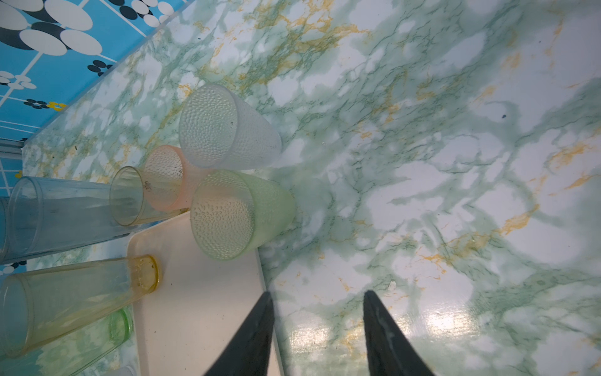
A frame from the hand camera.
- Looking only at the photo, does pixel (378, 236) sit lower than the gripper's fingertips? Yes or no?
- No.
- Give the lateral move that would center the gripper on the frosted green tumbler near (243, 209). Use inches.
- Around 2.5in left.
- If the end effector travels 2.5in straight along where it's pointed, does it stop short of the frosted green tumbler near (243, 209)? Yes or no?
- yes
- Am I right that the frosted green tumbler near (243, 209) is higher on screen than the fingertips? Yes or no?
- Yes.
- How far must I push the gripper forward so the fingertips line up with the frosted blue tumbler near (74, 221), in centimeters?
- 14.9cm from the fingertips.
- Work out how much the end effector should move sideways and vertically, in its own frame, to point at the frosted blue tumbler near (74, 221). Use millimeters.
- It's 293mm left and 67mm down in the gripper's frame.
